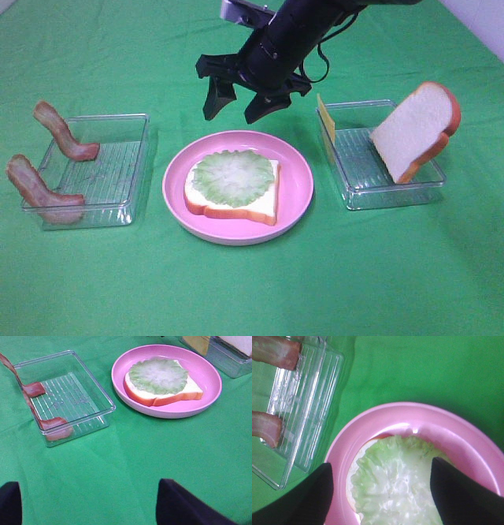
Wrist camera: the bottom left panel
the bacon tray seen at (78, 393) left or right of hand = left
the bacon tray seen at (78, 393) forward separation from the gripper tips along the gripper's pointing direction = 419 mm
